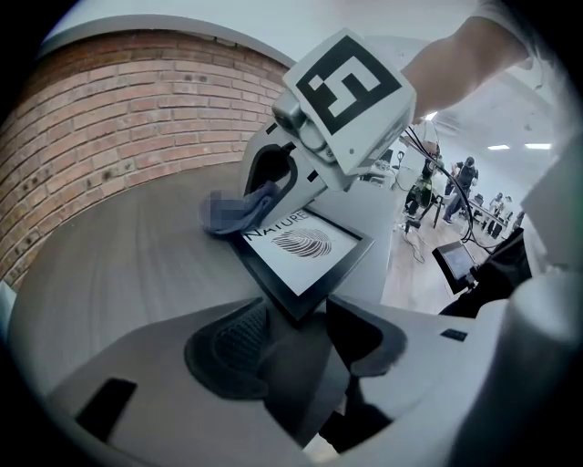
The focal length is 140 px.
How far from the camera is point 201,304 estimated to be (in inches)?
3.81

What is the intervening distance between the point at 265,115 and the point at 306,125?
0.910m

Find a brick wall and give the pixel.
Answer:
(117, 137)

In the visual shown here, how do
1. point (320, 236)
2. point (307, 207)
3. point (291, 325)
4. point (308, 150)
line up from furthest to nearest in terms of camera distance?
1. point (307, 207)
2. point (320, 236)
3. point (308, 150)
4. point (291, 325)

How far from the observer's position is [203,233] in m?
0.175

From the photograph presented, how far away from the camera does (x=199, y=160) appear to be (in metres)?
0.554

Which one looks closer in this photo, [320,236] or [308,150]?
[308,150]

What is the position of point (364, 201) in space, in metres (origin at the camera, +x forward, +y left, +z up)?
(0.350, -0.195, 0.081)

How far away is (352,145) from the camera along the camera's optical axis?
7.5cm

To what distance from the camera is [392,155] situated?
99.84 inches

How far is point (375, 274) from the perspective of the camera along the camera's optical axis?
0.144 metres

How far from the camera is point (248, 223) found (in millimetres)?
154

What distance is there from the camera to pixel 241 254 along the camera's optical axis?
5.68 inches

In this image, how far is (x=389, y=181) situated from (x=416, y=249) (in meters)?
1.042

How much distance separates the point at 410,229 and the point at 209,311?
8.649 feet

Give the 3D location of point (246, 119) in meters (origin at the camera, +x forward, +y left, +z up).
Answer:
(0.637, 0.273, 0.640)

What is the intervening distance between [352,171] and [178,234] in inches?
9.00
